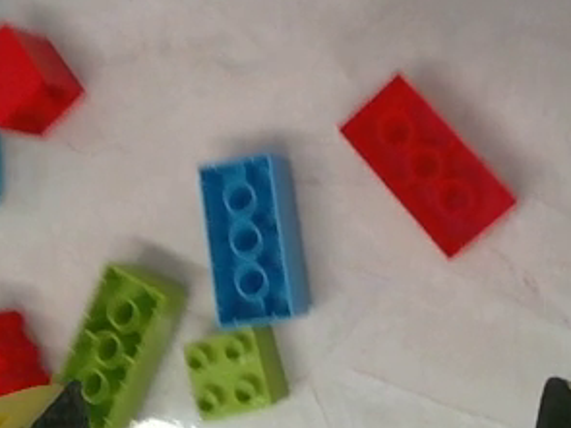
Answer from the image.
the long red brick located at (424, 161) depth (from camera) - 27.3 cm
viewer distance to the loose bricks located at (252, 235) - 30.1 cm
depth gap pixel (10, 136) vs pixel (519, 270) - 8.1 cm
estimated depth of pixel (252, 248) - 29.9 cm
